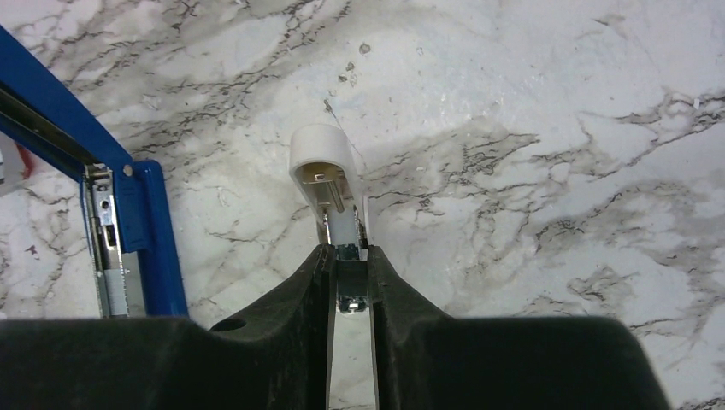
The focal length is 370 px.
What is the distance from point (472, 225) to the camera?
0.197 m

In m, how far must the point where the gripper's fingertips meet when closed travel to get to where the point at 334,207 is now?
0.020

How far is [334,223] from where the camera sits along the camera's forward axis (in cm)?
15.3

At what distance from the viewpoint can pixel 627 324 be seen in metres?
0.196

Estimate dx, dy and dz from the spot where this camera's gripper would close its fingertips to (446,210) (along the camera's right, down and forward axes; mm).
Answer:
(49, -17, 48)

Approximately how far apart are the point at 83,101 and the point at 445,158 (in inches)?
8.03

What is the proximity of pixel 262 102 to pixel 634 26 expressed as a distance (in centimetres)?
19.4

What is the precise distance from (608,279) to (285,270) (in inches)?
6.82

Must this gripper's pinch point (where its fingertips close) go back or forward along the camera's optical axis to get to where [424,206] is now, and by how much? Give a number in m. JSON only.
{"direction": "forward", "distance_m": 0.049}

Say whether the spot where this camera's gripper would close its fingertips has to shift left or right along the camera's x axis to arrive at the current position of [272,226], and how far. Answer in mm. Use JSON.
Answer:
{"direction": "left", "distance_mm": 46}

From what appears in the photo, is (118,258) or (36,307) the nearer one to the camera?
(118,258)

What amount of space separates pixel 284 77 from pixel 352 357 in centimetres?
15.8

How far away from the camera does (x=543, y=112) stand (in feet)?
0.623

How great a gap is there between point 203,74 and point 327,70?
0.068 meters

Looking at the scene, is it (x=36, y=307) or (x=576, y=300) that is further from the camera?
(x=36, y=307)

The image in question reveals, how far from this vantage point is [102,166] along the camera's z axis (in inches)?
7.00

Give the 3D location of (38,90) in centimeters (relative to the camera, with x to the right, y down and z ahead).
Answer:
(-12.6, -4.5, 14.2)

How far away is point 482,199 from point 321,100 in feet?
0.329

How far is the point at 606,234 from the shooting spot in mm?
193

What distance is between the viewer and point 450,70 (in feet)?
0.628

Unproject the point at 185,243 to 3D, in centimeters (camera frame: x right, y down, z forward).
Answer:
(-10.1, 2.0, 20.9)

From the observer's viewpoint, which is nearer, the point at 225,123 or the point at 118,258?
the point at 118,258

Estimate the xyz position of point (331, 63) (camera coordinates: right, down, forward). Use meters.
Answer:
(-0.018, -0.076, 0.195)

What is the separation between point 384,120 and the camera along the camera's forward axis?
0.642 ft

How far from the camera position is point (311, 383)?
0.084 m
